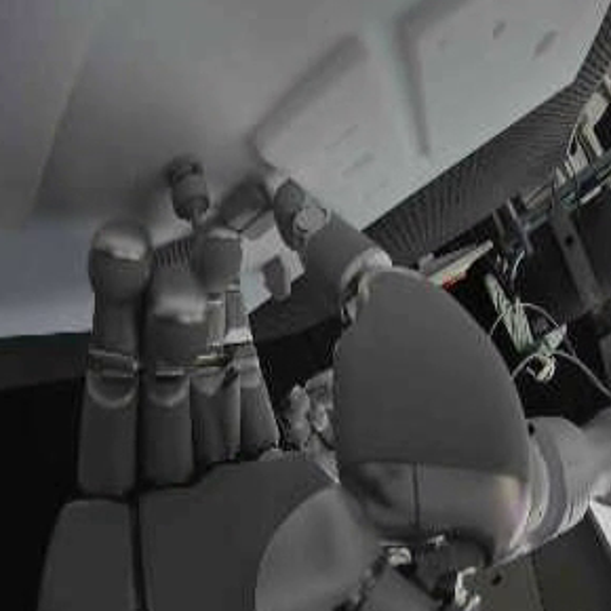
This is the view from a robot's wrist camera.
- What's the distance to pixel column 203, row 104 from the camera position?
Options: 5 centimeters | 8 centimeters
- 8 centimeters
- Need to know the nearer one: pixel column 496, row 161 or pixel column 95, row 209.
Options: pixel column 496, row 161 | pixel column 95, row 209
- pixel column 95, row 209
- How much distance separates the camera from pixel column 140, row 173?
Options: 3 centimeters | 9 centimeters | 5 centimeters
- 9 centimeters
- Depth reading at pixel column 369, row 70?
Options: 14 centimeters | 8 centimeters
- 8 centimeters
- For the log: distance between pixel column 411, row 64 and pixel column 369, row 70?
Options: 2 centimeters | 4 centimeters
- 2 centimeters
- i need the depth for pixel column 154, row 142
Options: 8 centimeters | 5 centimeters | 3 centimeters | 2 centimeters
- 8 centimeters
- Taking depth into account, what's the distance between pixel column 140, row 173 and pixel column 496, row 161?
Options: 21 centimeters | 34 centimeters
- 34 centimeters
